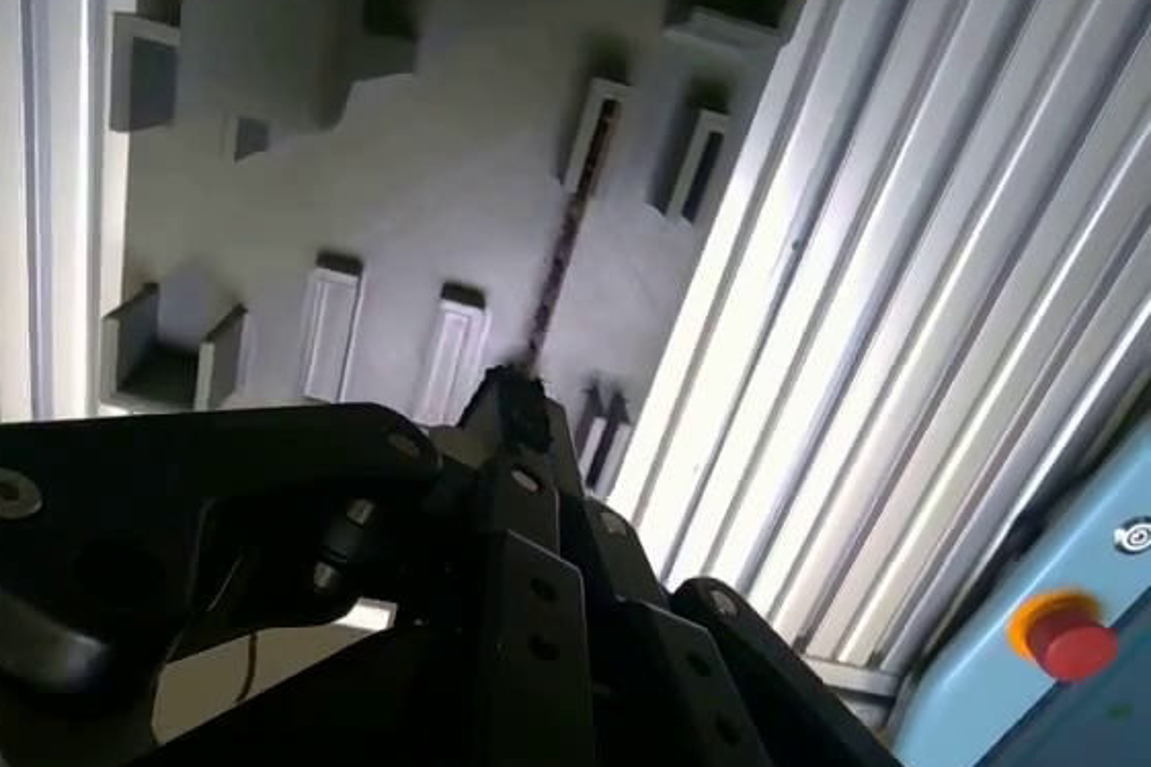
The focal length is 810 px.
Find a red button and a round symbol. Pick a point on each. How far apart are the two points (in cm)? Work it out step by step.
Red button: at (1072, 647), depth ≈ 32.5 cm
Round symbol: at (1135, 534), depth ≈ 32.0 cm
Gap across the image ≈ 5.1 cm
Depth gap = 32.5 − 32.0 = 0.5 cm
Distance = √(gap across the image² + depth gap²) = √(5.1² + 0.5²) = 5.1 cm
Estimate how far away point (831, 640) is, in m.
0.388
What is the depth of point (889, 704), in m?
0.408
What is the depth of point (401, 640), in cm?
8.7
